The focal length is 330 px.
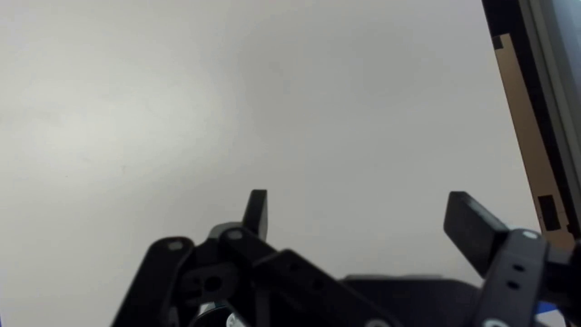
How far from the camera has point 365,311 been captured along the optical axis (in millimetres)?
73

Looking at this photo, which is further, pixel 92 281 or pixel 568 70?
pixel 568 70

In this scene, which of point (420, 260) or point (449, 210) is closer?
point (449, 210)

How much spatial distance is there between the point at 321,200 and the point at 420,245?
122 mm

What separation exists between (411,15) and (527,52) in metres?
1.067

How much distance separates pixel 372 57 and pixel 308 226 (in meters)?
0.206

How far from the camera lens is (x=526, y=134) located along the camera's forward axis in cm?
117.2

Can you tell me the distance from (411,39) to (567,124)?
109.8 cm

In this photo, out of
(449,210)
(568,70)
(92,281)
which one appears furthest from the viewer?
(568,70)

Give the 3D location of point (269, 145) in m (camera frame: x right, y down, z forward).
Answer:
(-0.026, -0.023, 0.377)

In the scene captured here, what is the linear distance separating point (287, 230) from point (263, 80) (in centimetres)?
17.3

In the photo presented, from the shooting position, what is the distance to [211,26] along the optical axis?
0.383 m

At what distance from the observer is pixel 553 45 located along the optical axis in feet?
3.569

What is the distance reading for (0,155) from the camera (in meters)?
0.377

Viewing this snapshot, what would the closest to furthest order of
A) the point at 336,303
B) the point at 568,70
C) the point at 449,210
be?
the point at 336,303 < the point at 449,210 < the point at 568,70

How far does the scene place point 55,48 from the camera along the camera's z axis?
382 mm

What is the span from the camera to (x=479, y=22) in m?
0.383

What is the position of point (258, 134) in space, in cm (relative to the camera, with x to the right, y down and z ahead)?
(-3.9, -3.5, 37.7)

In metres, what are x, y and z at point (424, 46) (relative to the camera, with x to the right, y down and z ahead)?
(0.151, -0.136, 0.382)

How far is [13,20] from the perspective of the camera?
383mm

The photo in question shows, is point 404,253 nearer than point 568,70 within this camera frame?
Yes

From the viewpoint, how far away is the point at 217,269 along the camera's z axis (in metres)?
0.112

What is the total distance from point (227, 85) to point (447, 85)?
9.88 inches
